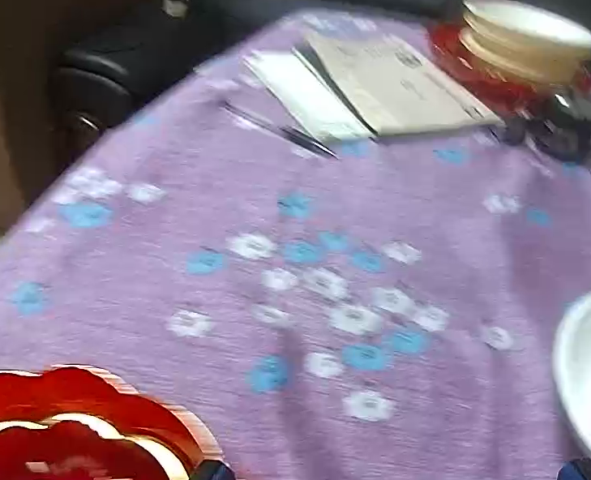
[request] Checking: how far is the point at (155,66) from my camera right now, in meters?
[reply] around 1.242 meters
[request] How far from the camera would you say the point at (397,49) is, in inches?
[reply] around 22.2 inches
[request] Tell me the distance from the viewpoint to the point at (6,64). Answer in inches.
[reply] around 42.6 inches
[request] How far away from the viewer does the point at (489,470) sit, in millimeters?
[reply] around 209 millimeters
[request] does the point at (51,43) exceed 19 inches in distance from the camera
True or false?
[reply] true
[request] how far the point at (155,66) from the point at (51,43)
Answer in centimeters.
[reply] around 32.2 centimeters
